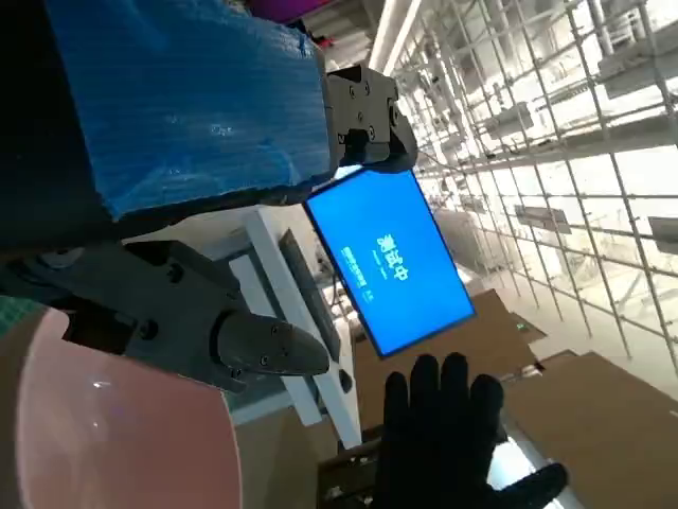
**Question:** Based on this photo, what's the distance between point (334, 381) and point (172, 483) in centimetres? Answer in JSON.
**Answer:** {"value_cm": 82.0}

**Question:** Point (36, 407) closer than point (334, 381)? Answer in JSON.
**Answer:** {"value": true}

**Question:** From the camera, how far is point (176, 470) in centimetres? Answer in JSON.
**Answer:** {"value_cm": 30.8}

**Question:** Give me the range from the camera to point (172, 483). In centimetres, please. Answer in JSON.
**Answer:** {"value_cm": 30.3}

**Question:** Need depth of point (166, 477) from the camera. In centimetres, please. Answer in JSON.
**Answer:** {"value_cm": 30.5}

**Question:** what is distance of point (474, 350) to the camera
In centimetres, please. Answer in JSON.
**Answer:** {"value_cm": 289.2}

**Question:** Compute the depth of point (336, 267) in camera coordinates. In centimetres, please. Answer in JSON.
**Answer:** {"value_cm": 123.4}

